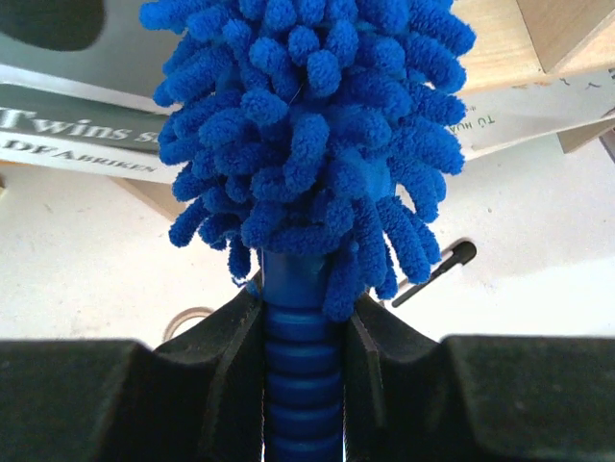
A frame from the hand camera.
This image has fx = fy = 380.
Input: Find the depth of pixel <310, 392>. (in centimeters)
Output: Looks like 10.6 cm.
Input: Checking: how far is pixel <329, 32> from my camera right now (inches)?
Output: Maybe 3.5 in.
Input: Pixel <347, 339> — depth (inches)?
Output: 4.0 in, roughly.
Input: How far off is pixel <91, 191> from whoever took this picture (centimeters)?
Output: The camera is 54.1 cm from pixel <91, 191>.
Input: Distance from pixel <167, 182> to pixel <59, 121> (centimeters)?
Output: My estimate is 9.1 cm.
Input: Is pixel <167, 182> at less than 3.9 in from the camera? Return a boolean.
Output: False
